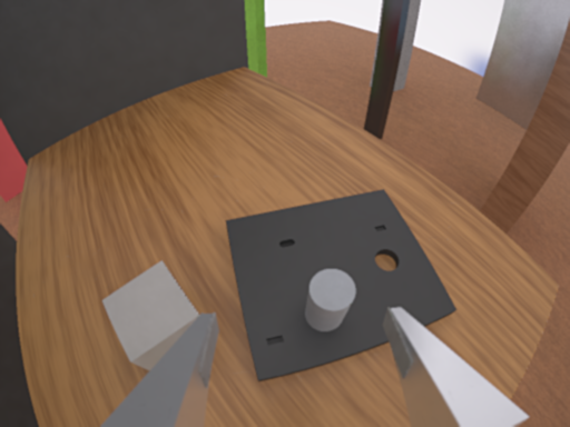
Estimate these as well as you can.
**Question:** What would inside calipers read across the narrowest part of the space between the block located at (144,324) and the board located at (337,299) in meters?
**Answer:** 0.027

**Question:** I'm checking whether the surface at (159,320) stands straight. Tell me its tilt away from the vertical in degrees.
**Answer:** 90

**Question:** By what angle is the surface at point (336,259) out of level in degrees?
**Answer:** 0

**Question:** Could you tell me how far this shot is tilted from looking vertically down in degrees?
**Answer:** 41

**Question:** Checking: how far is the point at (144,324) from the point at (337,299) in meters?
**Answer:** 0.136

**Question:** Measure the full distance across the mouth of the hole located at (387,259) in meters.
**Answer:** 0.024

